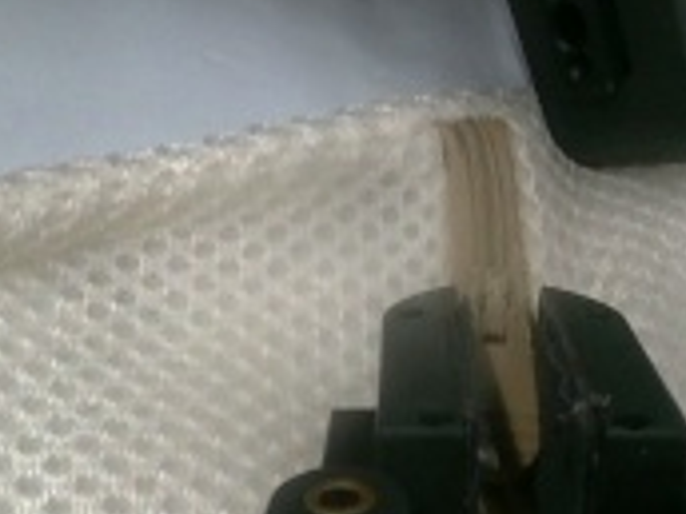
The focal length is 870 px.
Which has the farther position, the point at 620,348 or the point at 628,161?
the point at 628,161

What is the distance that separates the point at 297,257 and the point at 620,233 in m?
0.047

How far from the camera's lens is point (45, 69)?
14.7 centimetres

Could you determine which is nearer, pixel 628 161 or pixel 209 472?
pixel 209 472

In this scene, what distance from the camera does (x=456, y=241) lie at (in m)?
0.105

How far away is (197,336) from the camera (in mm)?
100

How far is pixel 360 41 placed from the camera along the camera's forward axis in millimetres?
148

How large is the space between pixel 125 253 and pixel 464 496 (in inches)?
2.06

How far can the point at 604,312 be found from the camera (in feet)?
0.302

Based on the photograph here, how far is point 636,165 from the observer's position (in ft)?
0.417

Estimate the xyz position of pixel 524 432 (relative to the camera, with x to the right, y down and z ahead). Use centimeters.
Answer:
(1.9, 1.9, 9.0)

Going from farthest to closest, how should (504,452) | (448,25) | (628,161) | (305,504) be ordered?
(448,25), (628,161), (504,452), (305,504)

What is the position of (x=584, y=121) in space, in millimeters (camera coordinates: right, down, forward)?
(30, -17, 107)

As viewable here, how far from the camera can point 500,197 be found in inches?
4.20

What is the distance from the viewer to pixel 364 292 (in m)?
0.103

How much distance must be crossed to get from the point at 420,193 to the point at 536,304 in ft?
0.073

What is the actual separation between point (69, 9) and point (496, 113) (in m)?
0.078

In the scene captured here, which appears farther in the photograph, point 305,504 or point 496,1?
point 496,1

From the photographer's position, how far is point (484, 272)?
10.1 cm

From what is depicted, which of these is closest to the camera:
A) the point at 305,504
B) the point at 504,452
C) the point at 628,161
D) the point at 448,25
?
the point at 305,504

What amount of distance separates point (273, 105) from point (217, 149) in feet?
0.103

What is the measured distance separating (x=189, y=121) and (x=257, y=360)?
0.056 m

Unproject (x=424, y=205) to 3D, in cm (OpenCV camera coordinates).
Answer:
(1.0, -0.6, 10.9)
